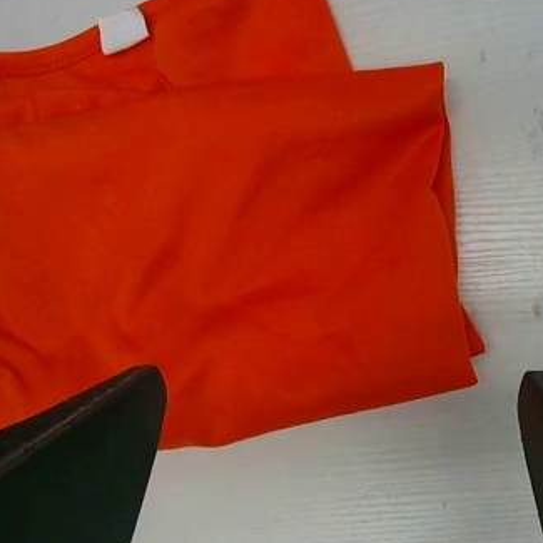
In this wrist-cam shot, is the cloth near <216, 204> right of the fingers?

no

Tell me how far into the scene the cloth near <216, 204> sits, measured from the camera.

29.8 centimeters

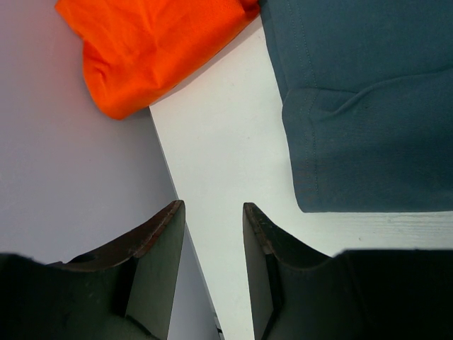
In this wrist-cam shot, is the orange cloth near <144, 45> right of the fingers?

no

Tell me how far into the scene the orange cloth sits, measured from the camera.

28.7 centimeters

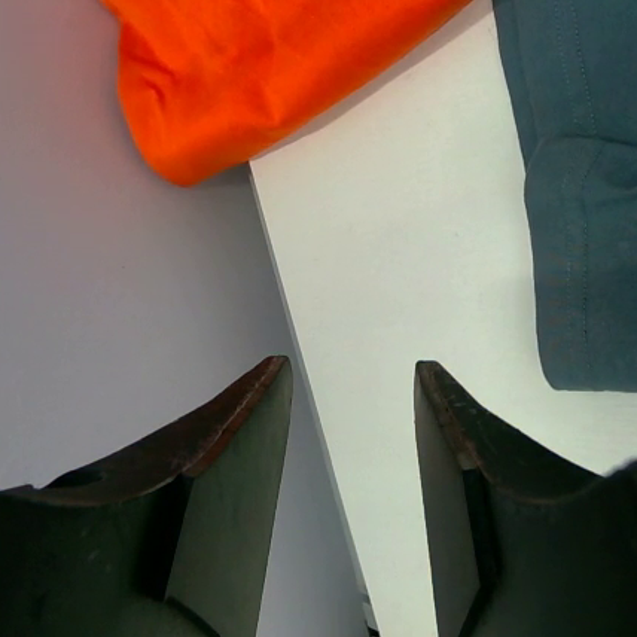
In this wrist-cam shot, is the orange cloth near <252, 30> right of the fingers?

no

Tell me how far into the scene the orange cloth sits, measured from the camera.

29.3 centimeters

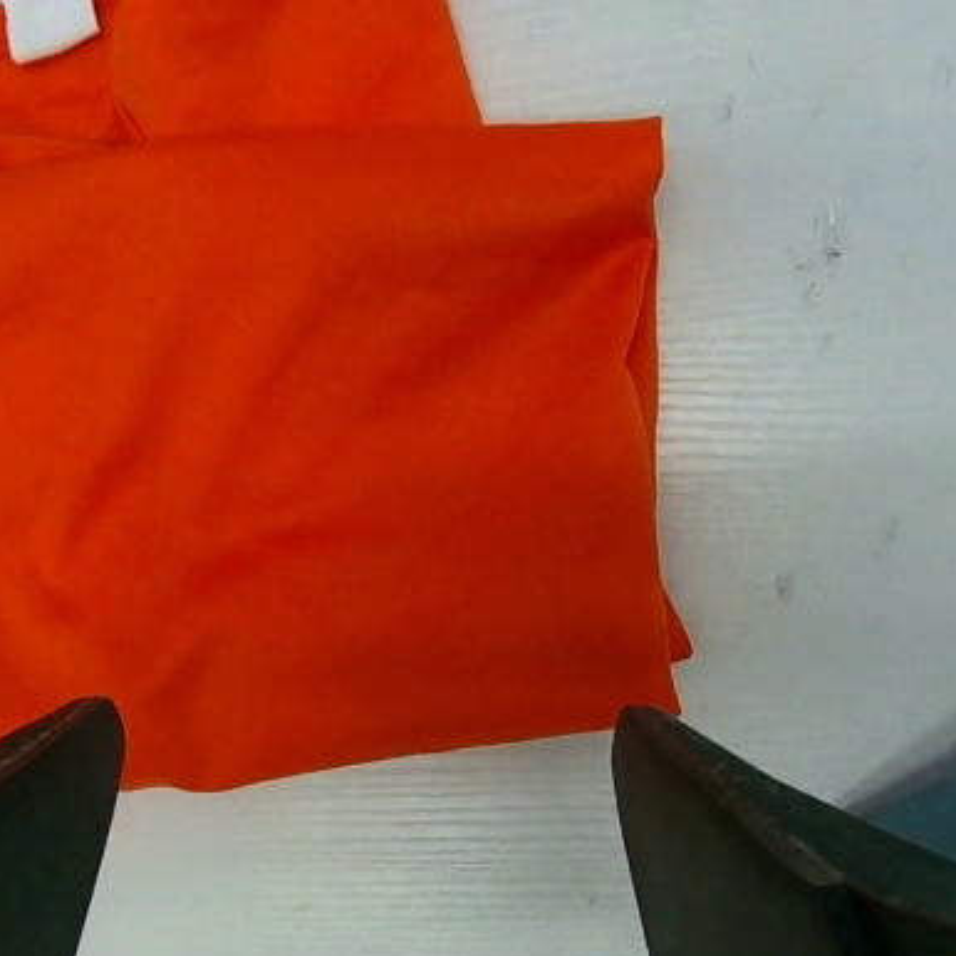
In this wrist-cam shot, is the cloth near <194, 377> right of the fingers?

no

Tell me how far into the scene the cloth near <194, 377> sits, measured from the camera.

24.2 centimeters

